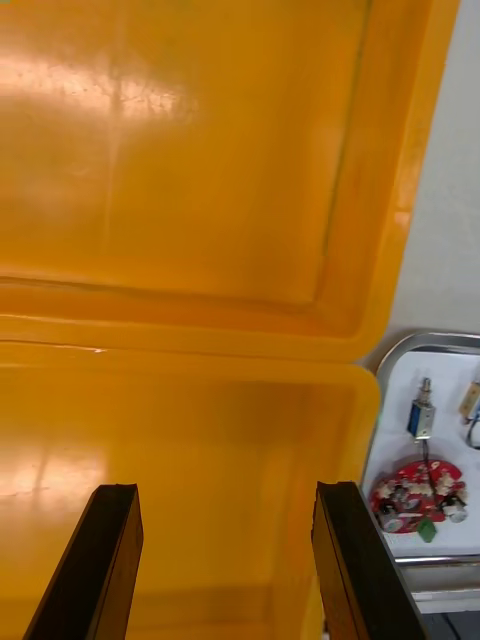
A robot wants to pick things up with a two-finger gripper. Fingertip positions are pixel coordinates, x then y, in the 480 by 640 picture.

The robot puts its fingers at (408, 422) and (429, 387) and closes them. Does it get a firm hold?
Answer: No

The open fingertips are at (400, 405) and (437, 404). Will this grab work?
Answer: Yes

